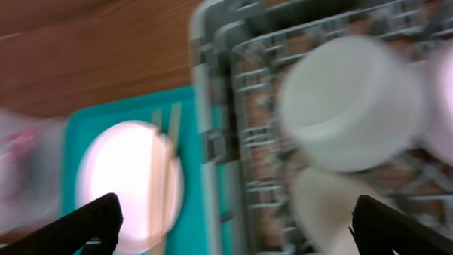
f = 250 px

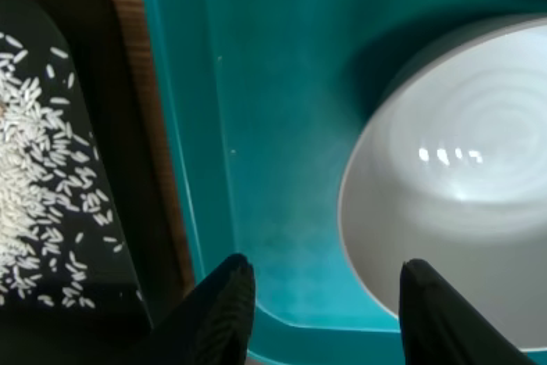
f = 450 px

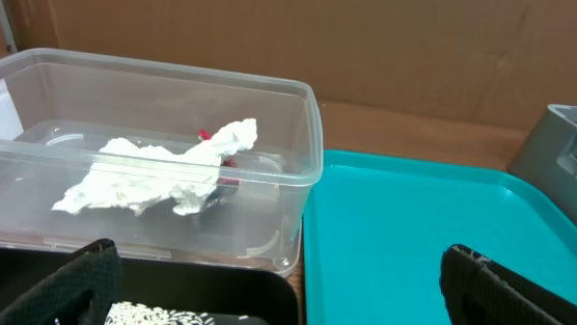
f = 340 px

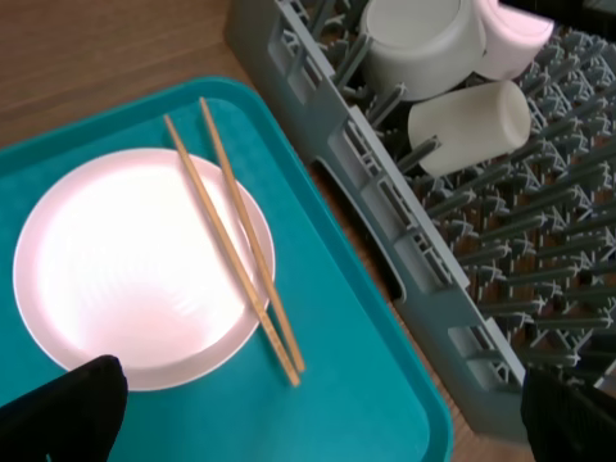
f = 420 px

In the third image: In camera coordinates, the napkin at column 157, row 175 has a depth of 9.2 inches.
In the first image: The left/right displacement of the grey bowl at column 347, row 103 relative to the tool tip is 3.0 inches right.
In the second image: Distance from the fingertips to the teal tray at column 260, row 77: 3.5 inches.
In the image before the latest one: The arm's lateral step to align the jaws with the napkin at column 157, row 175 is 3.4 inches left.
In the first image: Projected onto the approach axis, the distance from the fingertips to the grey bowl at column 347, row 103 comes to 3.3 inches.
